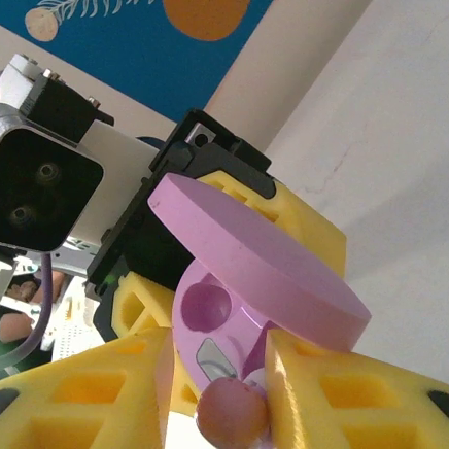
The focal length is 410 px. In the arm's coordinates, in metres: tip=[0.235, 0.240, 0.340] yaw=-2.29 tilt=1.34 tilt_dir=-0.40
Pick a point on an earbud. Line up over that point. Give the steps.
Earbud: pixel (232, 415)
Where the gripper would land: (254, 356)
Gap right in the image ≈ 0.005 m, after correcting for the viewing angle (in raw pixels, the point is left of the landing spot)
Gap up in the image ≈ -0.015 m
Image right, in the arm's axes = (cos(yaw), sin(yaw)) = (cos(-2.29), sin(-2.29)) = (-0.659, -0.752)
Image up, in the arm's axes = (-sin(yaw), cos(yaw)) = (0.752, -0.659)
Move = gap right * image right + gap up * image up = 0.005 * (-0.659, -0.752) + (-0.015) * (0.752, -0.659) = (-0.015, 0.006) m
New position = tip + move = (0.235, 0.240) + (-0.015, 0.006) = (0.220, 0.246) m
Distance to move = sqrt((-0.015)^2 + 0.006^2) = 0.016 m
Lined up before the move (within 0.02 m)? 0.016 < 0.02, so yes
